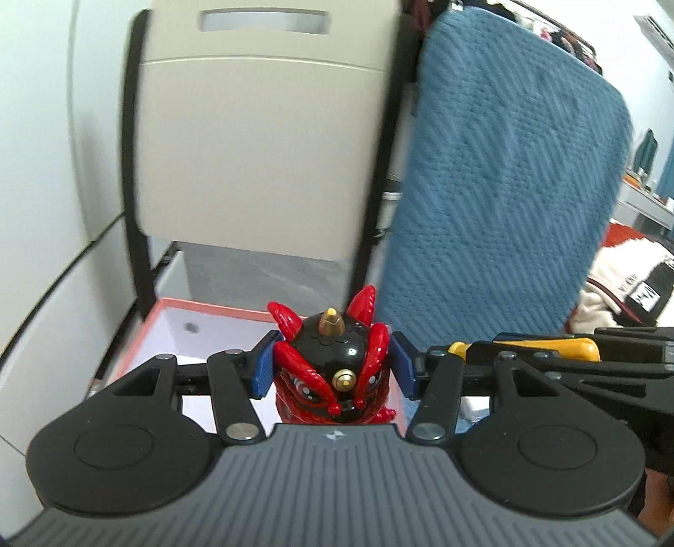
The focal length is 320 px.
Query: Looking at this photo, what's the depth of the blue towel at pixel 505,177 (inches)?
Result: 13.2 inches
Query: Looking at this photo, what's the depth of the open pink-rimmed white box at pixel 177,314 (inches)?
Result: 15.6 inches
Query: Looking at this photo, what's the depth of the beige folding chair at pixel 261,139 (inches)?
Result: 13.2 inches
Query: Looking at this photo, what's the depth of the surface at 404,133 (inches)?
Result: 13.0 inches
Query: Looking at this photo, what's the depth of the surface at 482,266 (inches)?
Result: 15.5 inches
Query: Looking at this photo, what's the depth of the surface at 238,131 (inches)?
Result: 13.0 inches
